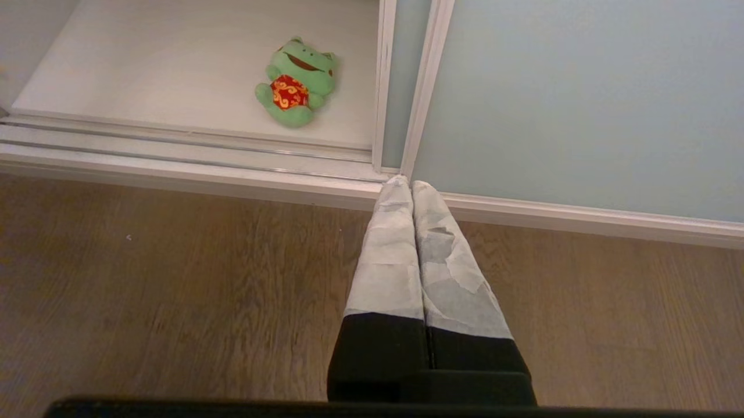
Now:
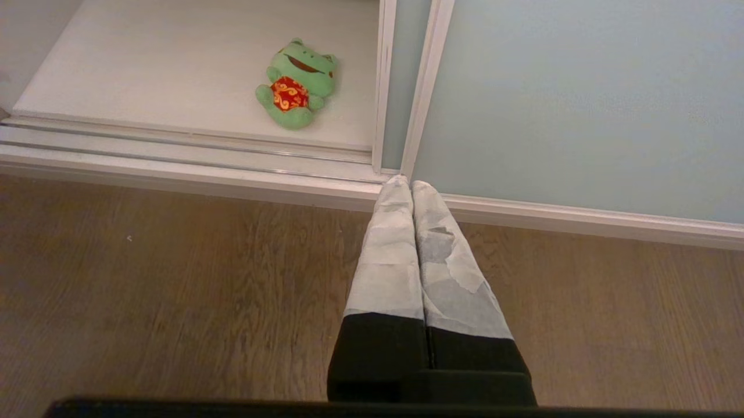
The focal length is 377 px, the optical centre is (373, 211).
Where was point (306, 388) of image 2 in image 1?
[305, 387]
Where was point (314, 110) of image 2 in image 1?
[313, 109]
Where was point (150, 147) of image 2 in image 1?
[149, 145]
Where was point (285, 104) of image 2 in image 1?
[284, 103]
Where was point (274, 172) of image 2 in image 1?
[274, 170]
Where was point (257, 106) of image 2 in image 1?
[257, 105]
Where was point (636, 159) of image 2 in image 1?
[637, 158]
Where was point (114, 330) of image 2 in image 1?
[114, 329]
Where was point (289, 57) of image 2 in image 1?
[289, 55]
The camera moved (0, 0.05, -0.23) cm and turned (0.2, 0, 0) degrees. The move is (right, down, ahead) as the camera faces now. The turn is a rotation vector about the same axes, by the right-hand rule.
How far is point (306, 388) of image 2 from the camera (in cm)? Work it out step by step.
Match in image 1: (305, 387)
Lens distortion: small
With the camera's turn undone = (305, 387) rotated by (-0.2, 0, 0) degrees = (305, 389)
Disparity in x = 305 − 306 = -1 px, too small to triangulate
Depth by eye ≈ 62.4 cm
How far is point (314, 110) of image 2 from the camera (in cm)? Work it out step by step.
Match in image 1: (313, 109)
Lens distortion: small
With the camera's turn undone = (313, 109) rotated by (-0.2, 0, 0) degrees = (313, 110)
Disparity in x = 313 − 314 = -1 px, too small to triangulate
Depth by eye ≈ 73.2 cm
